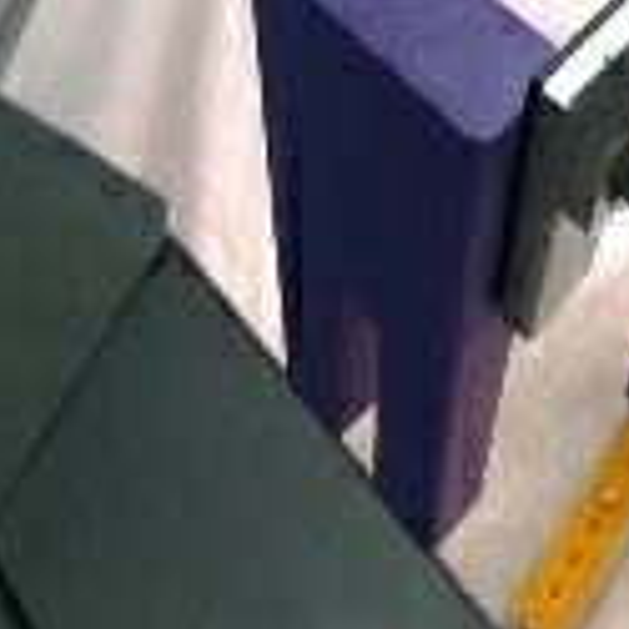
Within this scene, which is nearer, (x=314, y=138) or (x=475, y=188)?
(x=475, y=188)

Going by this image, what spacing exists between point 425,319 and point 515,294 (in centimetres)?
1.6

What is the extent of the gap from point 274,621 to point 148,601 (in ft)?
0.236

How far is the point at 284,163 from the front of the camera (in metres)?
0.147

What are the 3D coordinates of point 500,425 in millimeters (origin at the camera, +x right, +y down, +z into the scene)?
(133, 59, 556)

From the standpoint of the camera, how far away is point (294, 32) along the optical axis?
127 mm

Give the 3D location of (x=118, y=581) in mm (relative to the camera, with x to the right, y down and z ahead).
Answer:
(-112, 115, 459)

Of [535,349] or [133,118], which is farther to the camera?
[133,118]

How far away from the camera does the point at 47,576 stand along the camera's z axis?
1.514 feet

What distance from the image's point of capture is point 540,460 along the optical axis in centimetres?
54.5

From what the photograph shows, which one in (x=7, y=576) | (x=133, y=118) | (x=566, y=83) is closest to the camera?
(x=566, y=83)

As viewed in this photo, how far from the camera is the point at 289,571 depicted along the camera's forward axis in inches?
18.38

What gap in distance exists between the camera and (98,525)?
480 millimetres

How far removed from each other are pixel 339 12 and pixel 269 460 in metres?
0.409

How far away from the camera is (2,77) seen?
909 mm

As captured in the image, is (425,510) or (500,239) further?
(425,510)

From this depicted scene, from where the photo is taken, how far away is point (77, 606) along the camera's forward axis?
0.450m

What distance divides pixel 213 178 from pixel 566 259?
0.619 metres

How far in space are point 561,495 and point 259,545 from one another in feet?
0.703

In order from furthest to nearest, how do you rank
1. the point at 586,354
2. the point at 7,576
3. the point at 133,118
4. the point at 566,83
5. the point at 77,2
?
the point at 77,2 > the point at 133,118 > the point at 586,354 > the point at 7,576 > the point at 566,83

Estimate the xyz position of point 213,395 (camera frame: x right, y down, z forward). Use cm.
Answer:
(-6.7, 4.1, 54.1)

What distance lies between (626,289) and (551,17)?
0.198 m

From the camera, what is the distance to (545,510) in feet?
1.775
